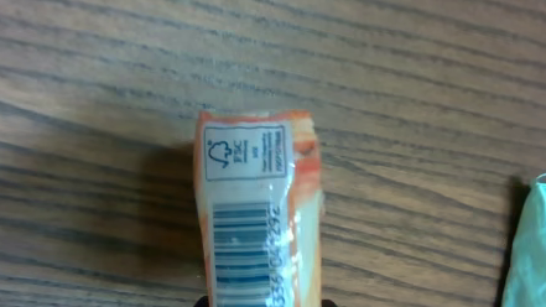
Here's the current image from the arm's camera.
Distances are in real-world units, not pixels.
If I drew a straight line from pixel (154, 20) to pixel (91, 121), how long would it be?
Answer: about 36 millimetres
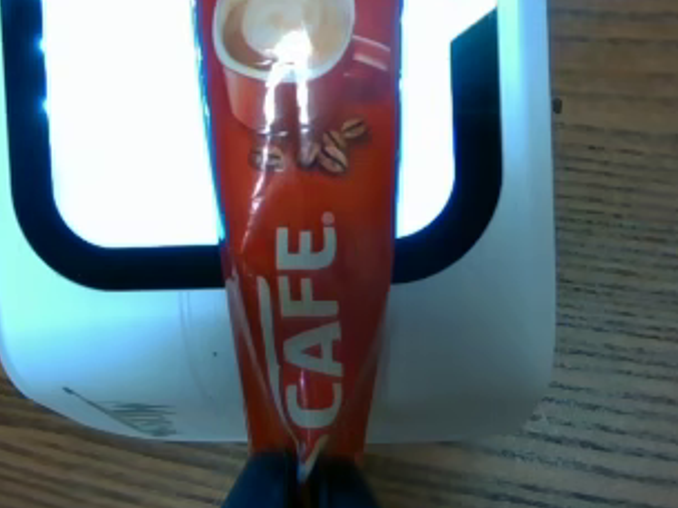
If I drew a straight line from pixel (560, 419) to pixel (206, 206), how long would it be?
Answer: about 92 millimetres
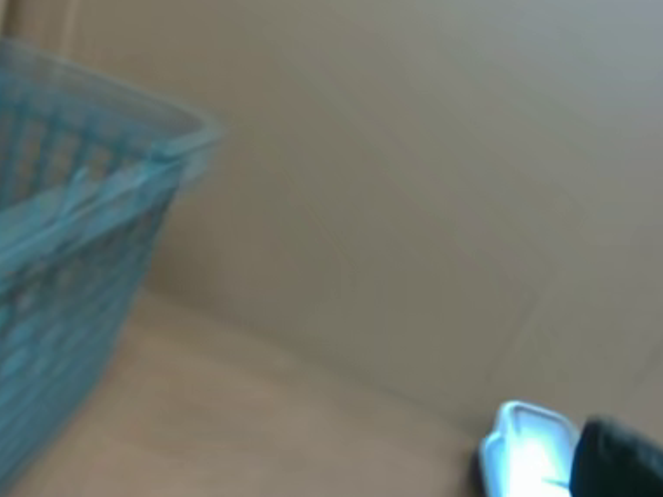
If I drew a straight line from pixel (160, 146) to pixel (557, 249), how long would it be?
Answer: about 456 millimetres
